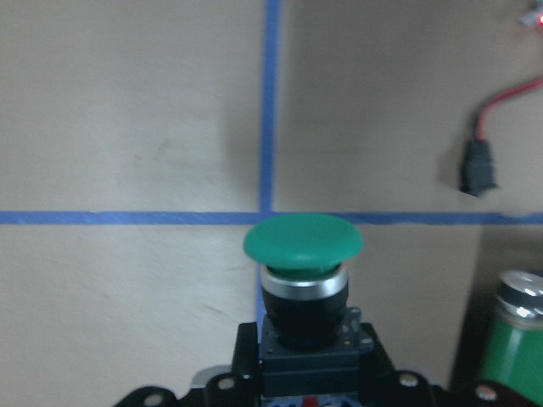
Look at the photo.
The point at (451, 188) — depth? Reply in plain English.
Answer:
The range from the camera to the point at (451, 188) is 11.5 inches.
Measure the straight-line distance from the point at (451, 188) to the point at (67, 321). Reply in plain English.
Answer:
The distance of the point at (451, 188) from the point at (67, 321) is about 12.5 inches.
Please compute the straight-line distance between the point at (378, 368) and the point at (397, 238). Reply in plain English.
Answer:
A straight line from the point at (378, 368) to the point at (397, 238) would be 7.4 inches long.
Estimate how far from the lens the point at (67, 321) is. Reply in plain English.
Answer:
In this image, the depth of the point at (67, 321) is roughly 12.5 inches.
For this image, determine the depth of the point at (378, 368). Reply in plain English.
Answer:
The image puts the point at (378, 368) at a depth of 4.8 inches.
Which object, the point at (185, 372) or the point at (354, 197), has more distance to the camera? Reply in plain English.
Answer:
Between the point at (185, 372) and the point at (354, 197), the more distant from the lens is the point at (185, 372).
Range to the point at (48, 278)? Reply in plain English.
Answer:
From the lens, the point at (48, 278) is about 12.0 inches away.
